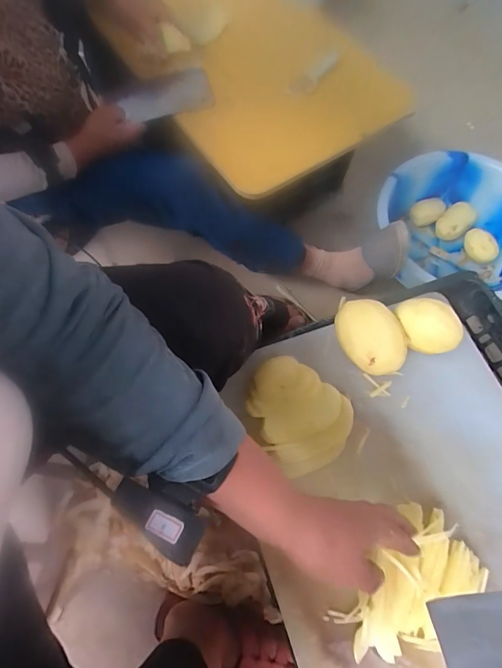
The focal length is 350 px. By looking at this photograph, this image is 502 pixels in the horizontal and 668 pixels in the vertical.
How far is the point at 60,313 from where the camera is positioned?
21.0 centimetres

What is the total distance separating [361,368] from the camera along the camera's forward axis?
1.452ft

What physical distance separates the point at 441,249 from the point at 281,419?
2.306ft

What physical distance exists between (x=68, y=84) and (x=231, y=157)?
13.64 inches

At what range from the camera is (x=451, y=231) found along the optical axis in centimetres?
85.1

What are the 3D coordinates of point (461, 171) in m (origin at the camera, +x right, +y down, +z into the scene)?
(0.501, -0.389, 0.843)

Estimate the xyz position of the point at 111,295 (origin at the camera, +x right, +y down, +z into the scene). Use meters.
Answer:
(-0.095, -0.026, 0.240)

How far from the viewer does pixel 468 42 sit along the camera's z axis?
103.3cm

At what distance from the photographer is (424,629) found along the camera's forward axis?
35.7 cm

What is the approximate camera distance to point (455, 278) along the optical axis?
541 millimetres

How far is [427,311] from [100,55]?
0.821 metres

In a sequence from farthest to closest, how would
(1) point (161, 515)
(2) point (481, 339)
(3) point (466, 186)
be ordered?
(3) point (466, 186) > (2) point (481, 339) > (1) point (161, 515)

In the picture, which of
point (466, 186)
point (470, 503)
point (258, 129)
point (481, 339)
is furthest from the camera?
point (466, 186)

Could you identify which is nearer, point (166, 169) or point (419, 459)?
point (419, 459)

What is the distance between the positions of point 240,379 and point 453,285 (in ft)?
1.193

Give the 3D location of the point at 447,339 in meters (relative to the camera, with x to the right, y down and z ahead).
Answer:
(0.243, 0.007, 0.437)

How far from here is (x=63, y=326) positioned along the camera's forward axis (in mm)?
213

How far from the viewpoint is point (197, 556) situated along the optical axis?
535mm

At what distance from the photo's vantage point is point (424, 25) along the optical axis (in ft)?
3.233

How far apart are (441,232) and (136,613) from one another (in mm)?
1013

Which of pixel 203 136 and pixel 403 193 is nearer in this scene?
pixel 203 136

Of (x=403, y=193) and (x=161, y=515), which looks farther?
(x=403, y=193)

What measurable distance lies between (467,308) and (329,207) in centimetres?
47.4
